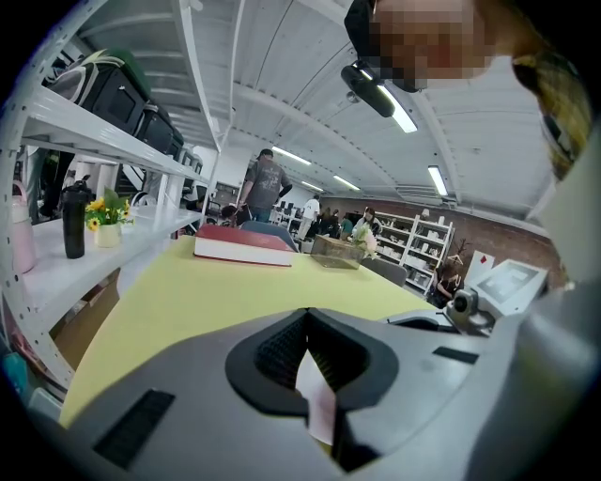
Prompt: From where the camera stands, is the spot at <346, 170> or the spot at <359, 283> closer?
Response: The spot at <359, 283>

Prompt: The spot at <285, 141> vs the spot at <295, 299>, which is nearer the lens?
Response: The spot at <295, 299>

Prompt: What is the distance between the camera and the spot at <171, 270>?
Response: Approximately 8.5 inches

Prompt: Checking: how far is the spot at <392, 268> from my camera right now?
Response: Approximately 30.4 inches

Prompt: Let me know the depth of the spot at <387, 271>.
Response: Approximately 30.8 inches

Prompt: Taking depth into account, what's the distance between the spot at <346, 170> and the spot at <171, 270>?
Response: Approximately 204.2 inches

